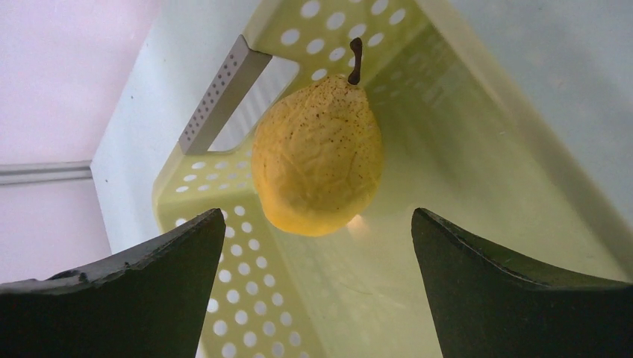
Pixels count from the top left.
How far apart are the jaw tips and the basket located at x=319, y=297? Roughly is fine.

I'd put it at 4 inches.

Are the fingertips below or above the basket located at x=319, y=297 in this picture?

The fingertips appear above the basket located at x=319, y=297 in the picture.

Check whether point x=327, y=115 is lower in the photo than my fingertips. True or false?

False.

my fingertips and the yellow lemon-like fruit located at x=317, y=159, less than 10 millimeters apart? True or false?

false

